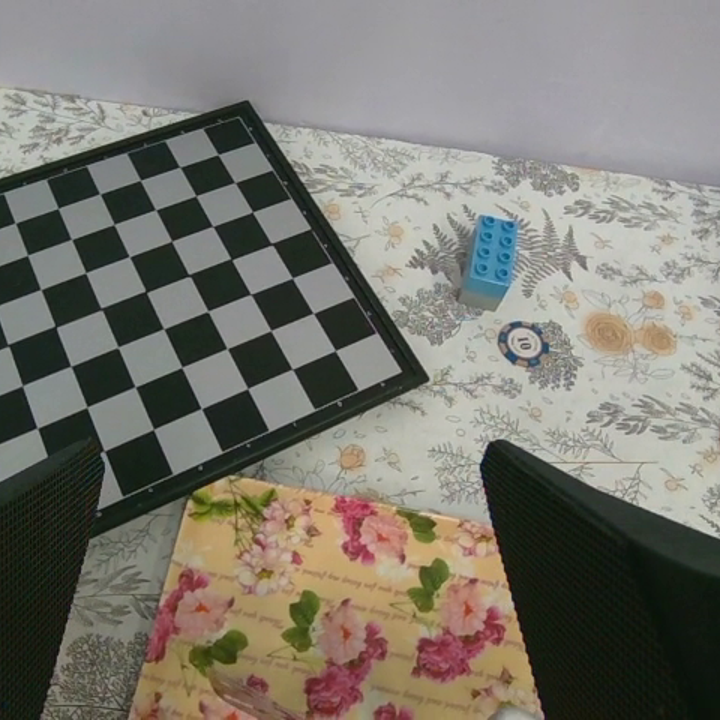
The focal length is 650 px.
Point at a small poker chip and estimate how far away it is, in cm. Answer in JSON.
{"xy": [519, 341], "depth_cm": 51.1}
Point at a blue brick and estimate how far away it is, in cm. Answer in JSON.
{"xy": [489, 273], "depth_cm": 49.5}
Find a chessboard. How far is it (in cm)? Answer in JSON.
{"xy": [158, 321], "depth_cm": 48.0}
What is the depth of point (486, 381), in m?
0.494
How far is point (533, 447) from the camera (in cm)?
47.1
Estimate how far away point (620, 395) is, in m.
0.494
